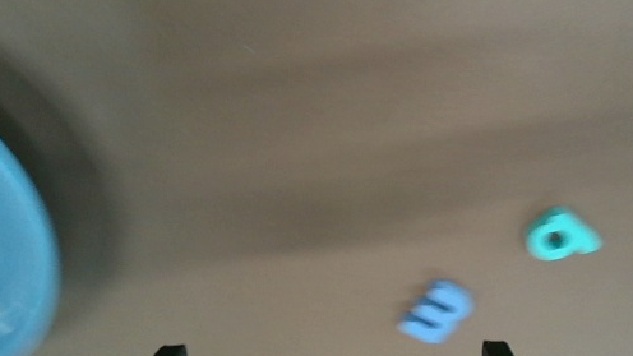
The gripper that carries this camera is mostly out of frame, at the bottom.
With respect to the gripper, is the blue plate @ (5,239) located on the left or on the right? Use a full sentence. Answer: Relative to the gripper, the blue plate @ (5,239) is on the left.
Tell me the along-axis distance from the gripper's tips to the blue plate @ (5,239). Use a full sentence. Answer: Counting only the direction the gripper points, the blue plate @ (5,239) is ahead of the jaw tips by 7.1 cm.
